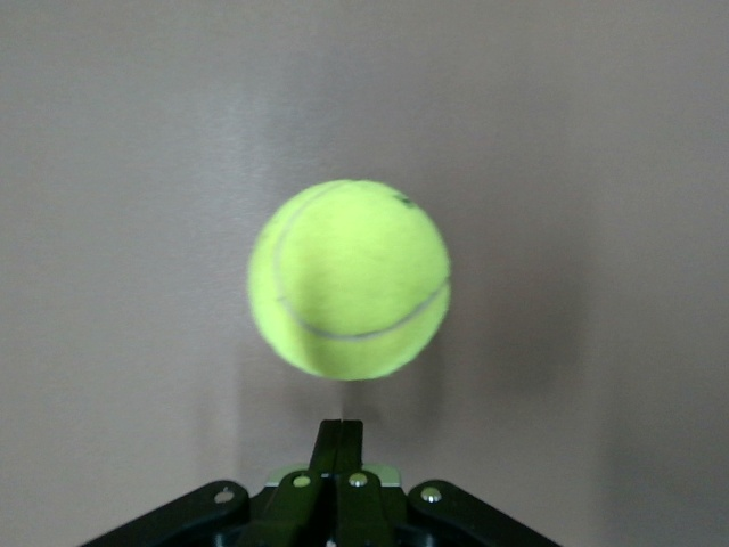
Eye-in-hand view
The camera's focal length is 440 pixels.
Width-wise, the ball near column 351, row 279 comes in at 6 centimetres.
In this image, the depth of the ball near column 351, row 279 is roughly 12 centimetres.
